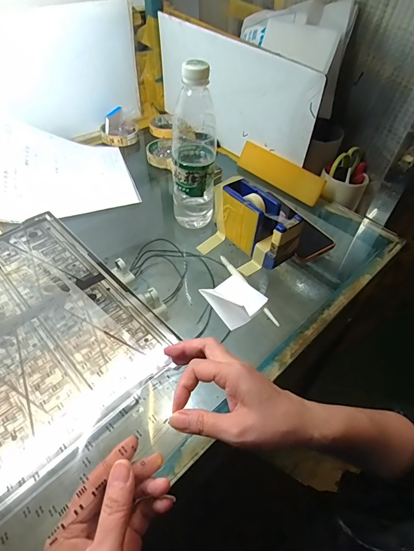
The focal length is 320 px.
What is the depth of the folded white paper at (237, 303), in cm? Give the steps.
Opposite edges: (199, 289), (267, 301)
True size ≈ 8.9 cm
Size in pixels = √((267 − 199)² + (301 − 289)²) = 69 px
Depth = focal length × true size / size in pixels = 320 × 8.9 / 69 = 41.3 cm
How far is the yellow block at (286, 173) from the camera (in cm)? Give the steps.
Opposite edges: (240, 153), (320, 194)
True size ≈ 16.9 cm
Size in pixels = √((320 − 240)² + (194 − 153)²) = 90 px
Depth = focal length × true size / size in pixels = 320 × 16.9 / 90 = 60.1 cm
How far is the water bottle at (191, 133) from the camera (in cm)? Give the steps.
Opposite edges: (194, 58), (194, 229)
True size ≈ 24.3 cm
Size in pixels = 229 − 58 = 171 px
Depth = focal length × true size / size in pixels = 320 × 24.3 / 171 = 45.5 cm
